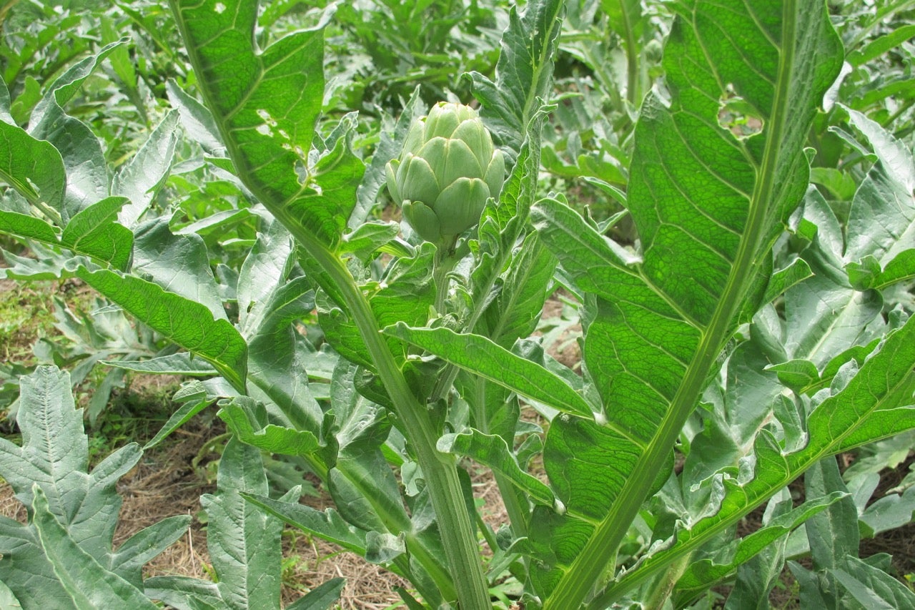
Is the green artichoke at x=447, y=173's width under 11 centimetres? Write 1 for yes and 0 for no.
1
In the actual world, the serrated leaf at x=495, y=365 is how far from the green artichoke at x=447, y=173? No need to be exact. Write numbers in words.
fifteen centimetres
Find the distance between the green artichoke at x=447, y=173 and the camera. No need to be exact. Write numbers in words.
eighty centimetres
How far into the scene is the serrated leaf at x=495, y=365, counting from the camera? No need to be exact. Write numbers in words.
seventy-two centimetres
